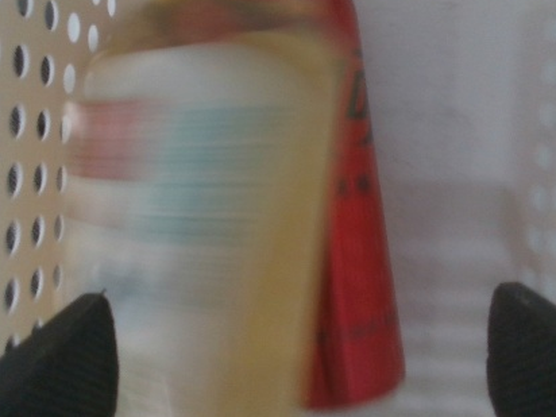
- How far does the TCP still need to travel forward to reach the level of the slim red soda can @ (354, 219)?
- Roughly 0.084 m.
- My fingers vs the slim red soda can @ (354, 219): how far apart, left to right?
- Probably 0.020 m to the right.
